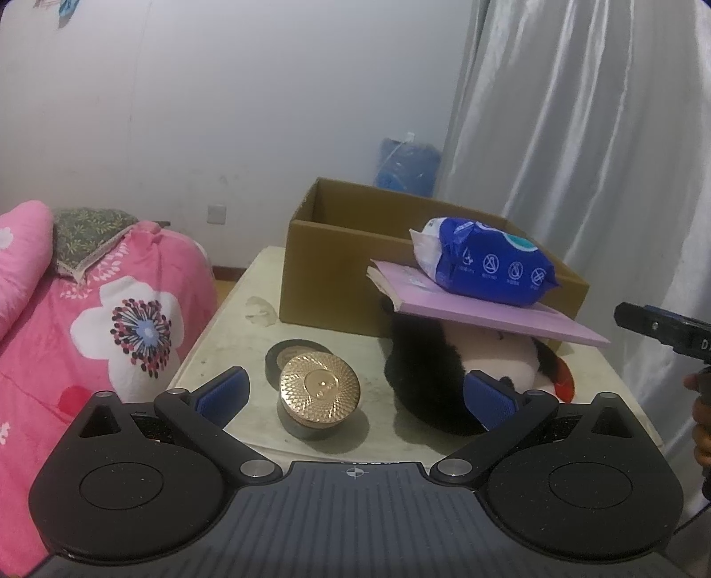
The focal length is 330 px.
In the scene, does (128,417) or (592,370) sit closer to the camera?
(128,417)

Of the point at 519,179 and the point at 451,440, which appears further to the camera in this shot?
the point at 519,179

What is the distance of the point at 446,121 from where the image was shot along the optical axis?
43.09 inches

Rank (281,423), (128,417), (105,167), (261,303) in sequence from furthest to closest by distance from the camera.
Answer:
1. (105,167)
2. (261,303)
3. (281,423)
4. (128,417)

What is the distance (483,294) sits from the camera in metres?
0.231

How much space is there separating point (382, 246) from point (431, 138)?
104.2cm

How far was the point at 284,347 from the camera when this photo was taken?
28.0 cm

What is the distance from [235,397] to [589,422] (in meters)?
0.118

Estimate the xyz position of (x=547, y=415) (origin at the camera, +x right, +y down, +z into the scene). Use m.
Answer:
(0.051, 0.032, 0.072)

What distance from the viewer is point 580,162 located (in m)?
0.493

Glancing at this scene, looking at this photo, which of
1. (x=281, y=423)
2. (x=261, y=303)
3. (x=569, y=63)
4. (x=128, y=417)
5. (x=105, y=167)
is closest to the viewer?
(x=128, y=417)

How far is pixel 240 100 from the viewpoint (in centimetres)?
105.9

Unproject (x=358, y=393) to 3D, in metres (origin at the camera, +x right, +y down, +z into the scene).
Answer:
(0.003, 0.065, 0.210)

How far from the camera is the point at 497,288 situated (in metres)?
0.231

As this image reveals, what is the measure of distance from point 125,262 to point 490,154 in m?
0.800

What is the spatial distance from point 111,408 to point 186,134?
1.368m

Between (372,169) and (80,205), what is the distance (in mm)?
1397

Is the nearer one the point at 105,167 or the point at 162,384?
the point at 162,384

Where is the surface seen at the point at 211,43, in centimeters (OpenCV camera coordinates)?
(-55.1, -96.7, 92.3)

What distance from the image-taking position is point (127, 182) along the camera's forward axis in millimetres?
1150

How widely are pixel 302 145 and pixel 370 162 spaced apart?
0.271 metres

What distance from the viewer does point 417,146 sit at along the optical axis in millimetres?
1032

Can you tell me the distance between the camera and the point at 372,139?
1158 mm
